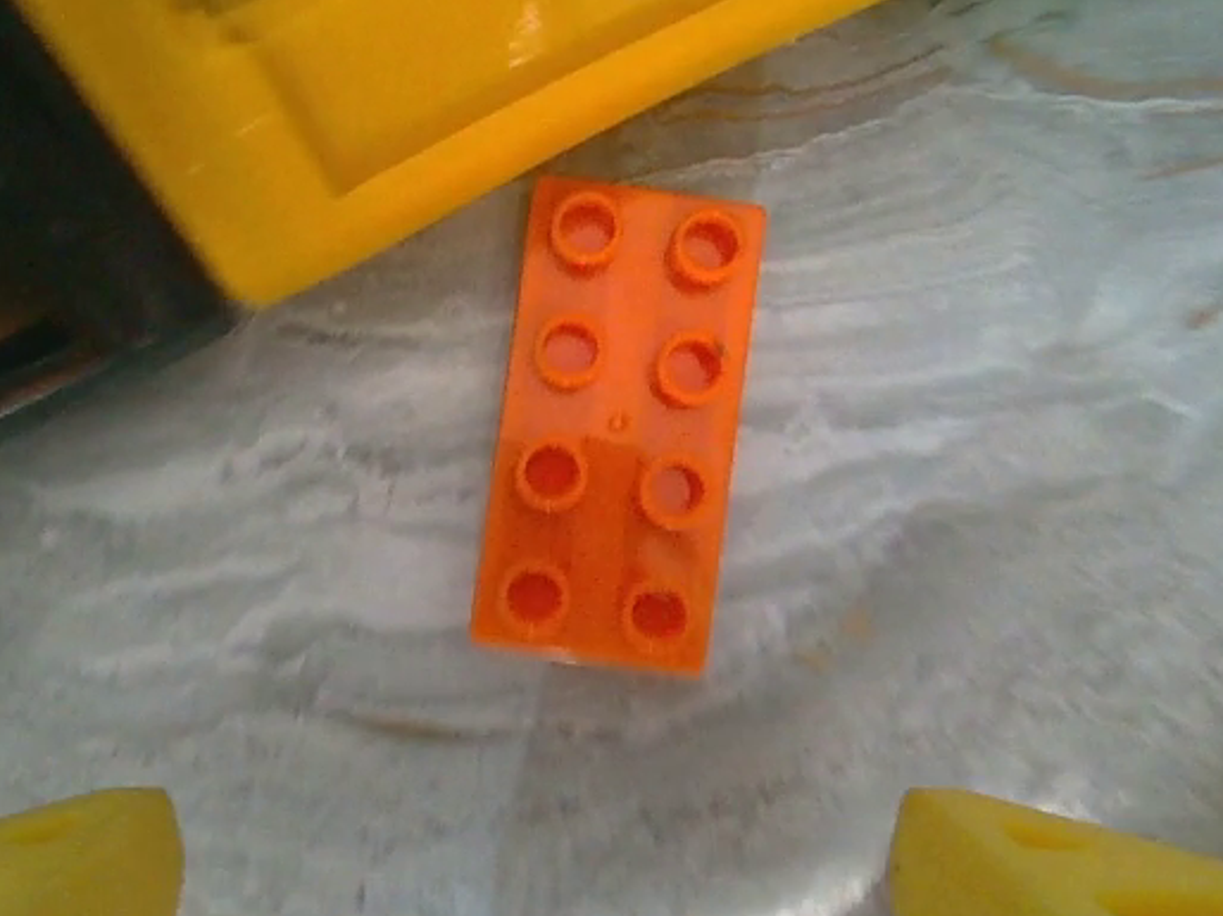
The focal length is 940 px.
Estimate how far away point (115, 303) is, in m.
0.098
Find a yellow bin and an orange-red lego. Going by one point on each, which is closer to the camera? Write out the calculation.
Yellow bin: at (315, 84), depth ~ 9.1 cm
Orange-red lego: at (629, 358), depth ~ 12.4 cm
Depths: 9.1 < 12.4
Closer: yellow bin
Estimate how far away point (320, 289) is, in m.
0.135
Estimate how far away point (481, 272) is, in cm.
13.4
